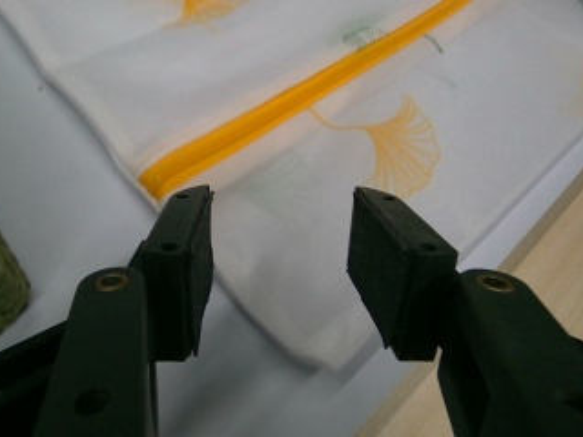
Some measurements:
1. Find which of the surface at <319, 268> and the surface at <485, 121> lies farther from the camera.
The surface at <485, 121>.
2. Estimate the real-world distance between the surface at <429, 304> and the surface at <319, 268>. Roughly is fine. Write numbers in words.
Six centimetres.
3. Nearer to camera: the surface at <4, 164>, or the surface at <24, 297>?
The surface at <24, 297>.
4. From the camera, how far is the surface at <387, 368>? Roughly is fine. Write numbers in words.
Twelve centimetres.
5. At what distance from the camera does the surface at <378, 337> appear? Roughly is fine. Write numbers in words.
Thirteen centimetres.
6. What is the distance between the surface at <378, 337> and the surface at <24, 297>, measured point to point? Roughly is fine. Write numbers in words.
Eleven centimetres.
7. what is distance of the surface at <429, 304> to the camera
Roughly is fine. Write numbers in words.
Eight centimetres.
